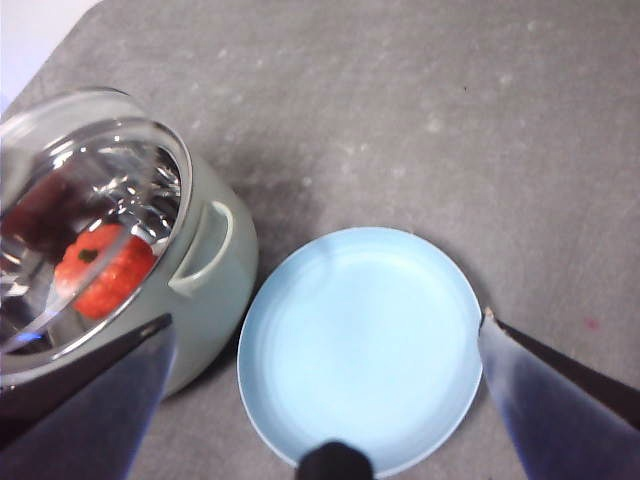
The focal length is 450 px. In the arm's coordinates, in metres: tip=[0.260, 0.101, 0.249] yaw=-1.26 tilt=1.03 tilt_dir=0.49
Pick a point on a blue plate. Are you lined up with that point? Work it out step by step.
Blue plate: at (358, 355)
Spot straight below the gripper: (415, 463)
Offset right in the image ≈ -0.040 m
Offset up in the image ≈ 0.084 m
Image right, in the arm's axes = (cos(yaw), sin(yaw)) = (cos(-1.26), sin(-1.26)) = (0.306, -0.952)
Image up, in the arm's axes = (-sin(yaw), cos(yaw)) = (0.952, 0.306)
Move = offset right · image right + offset up · image up = -0.040 · (0.306, -0.952) + 0.084 · (0.952, 0.306) = (0.068, 0.064) m
Target = tip + move = (0.260, 0.101) + (0.068, 0.064) = (0.328, 0.165) m
Length of the move = √(0.068² + 0.064²) = 0.093 m
Lined up (within 0.02 m)? 0.093 ≥ 0.02, so no
